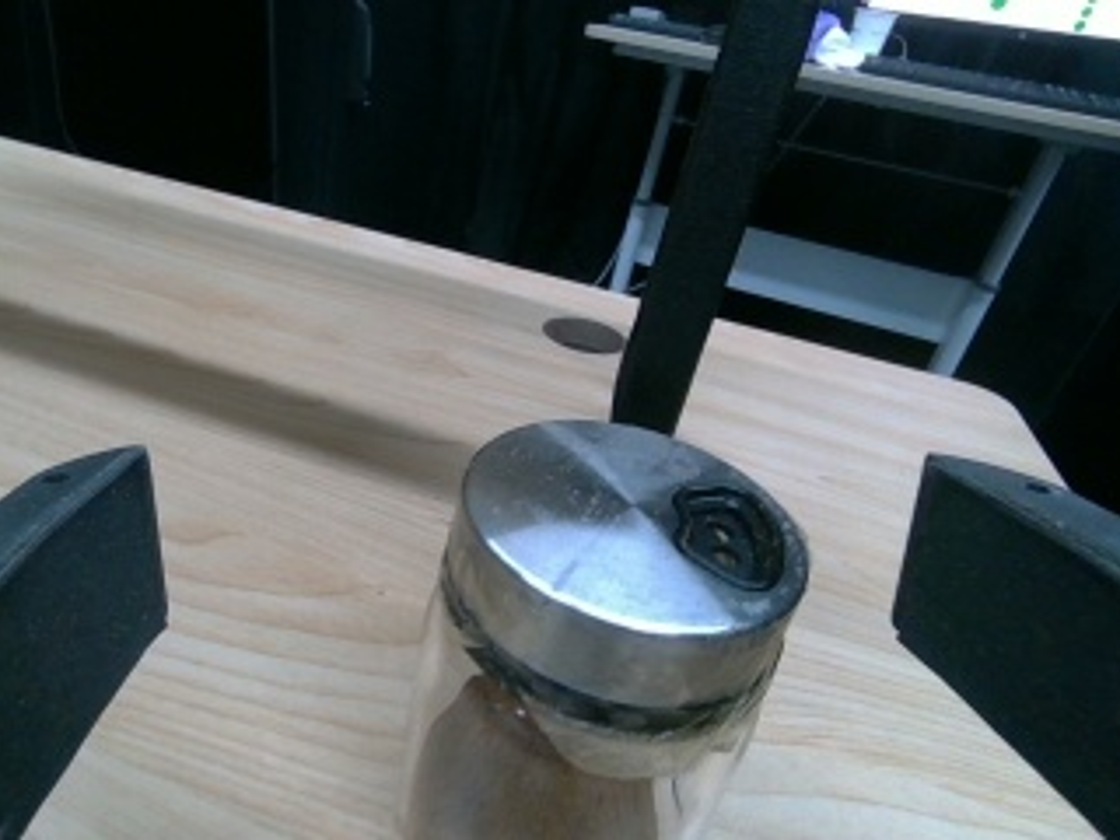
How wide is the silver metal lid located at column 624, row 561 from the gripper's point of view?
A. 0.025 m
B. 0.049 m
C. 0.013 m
B
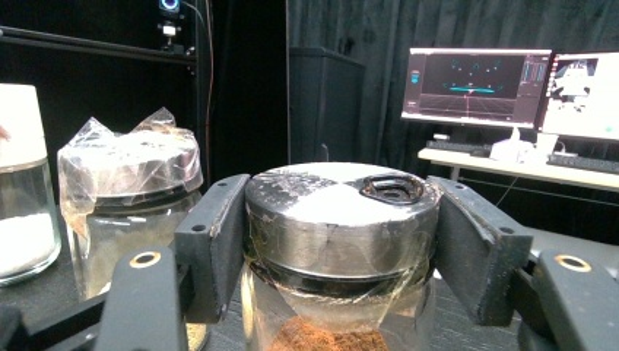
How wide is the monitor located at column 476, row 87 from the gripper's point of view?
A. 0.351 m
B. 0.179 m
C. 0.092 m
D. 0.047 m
A
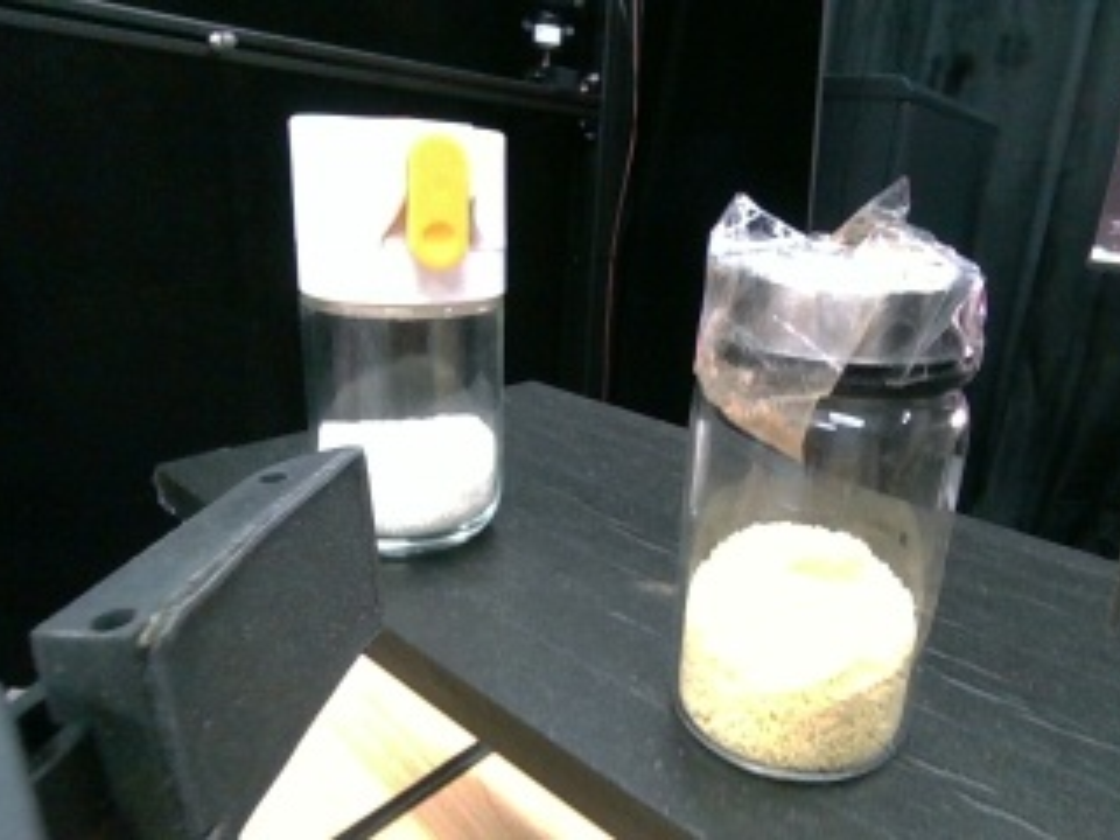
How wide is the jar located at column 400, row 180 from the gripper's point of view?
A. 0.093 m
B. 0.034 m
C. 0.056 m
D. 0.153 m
C
